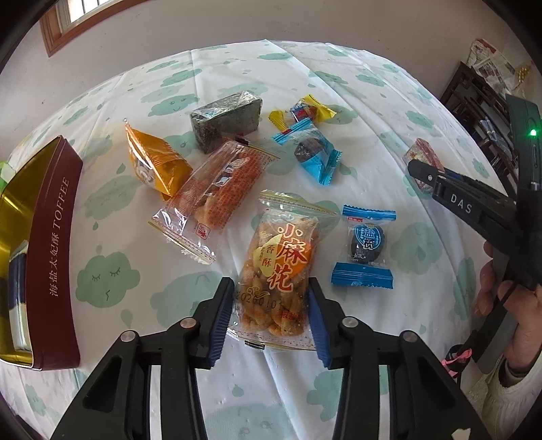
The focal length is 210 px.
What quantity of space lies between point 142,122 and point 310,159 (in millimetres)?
207

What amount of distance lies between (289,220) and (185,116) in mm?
178

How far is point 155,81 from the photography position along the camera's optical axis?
0.247 metres

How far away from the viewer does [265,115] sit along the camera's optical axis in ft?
0.659

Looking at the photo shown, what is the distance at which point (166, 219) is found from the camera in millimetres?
131

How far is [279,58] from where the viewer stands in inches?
11.34

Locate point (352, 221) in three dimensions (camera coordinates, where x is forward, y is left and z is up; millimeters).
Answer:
(151, -63, 7)

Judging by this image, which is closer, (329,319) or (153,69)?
(329,319)

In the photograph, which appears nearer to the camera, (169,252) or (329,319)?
(329,319)

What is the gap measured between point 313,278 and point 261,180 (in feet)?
0.293

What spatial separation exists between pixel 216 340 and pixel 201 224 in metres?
0.078

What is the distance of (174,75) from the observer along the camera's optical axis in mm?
252

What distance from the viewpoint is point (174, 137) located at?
7.18 inches

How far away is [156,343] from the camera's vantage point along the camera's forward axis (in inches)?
2.59

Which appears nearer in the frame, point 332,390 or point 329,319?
point 329,319

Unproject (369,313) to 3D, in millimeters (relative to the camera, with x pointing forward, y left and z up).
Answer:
(124, -68, -57)

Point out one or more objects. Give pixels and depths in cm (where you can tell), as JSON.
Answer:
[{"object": "blue packet", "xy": [312, 152], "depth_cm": 15.1}, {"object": "dark red toffee tin", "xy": [51, 244]}, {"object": "blue-wrapped plum candy", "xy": [366, 247], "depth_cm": 12.2}, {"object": "orange pouch", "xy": [152, 162], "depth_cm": 11.3}, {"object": "orange-red packet", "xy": [217, 190], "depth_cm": 13.6}, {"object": "yellow candy", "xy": [301, 110], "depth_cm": 17.5}]

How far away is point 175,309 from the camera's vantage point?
0.119m
